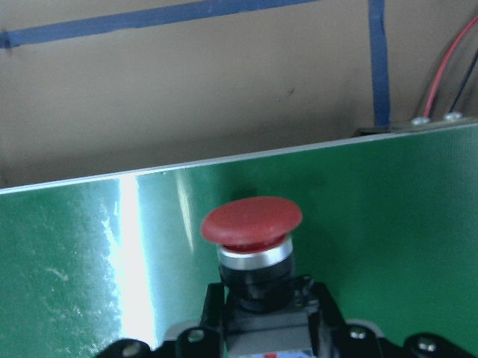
The true length of the red cap at (252, 219), not its pixel size, is 4.3 cm.
The red cap at (252, 219) is at a depth of 14.3 cm.
